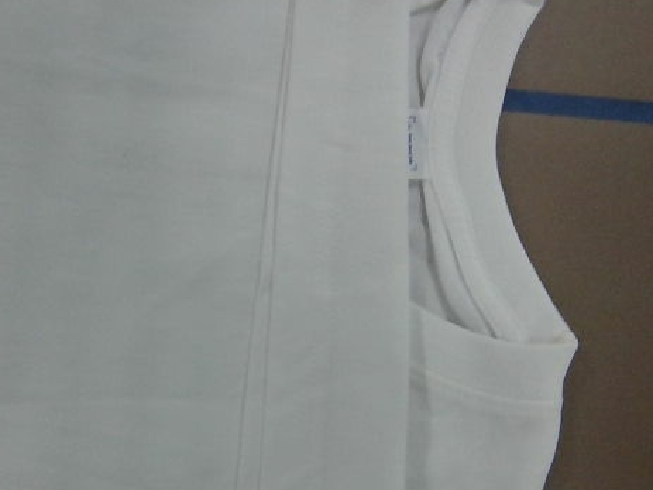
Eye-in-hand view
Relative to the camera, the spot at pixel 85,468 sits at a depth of 22.0 cm.
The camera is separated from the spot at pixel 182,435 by 22.6 cm.
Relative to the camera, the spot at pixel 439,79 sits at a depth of 26.5 cm.
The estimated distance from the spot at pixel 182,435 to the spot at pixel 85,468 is 3.4 cm.
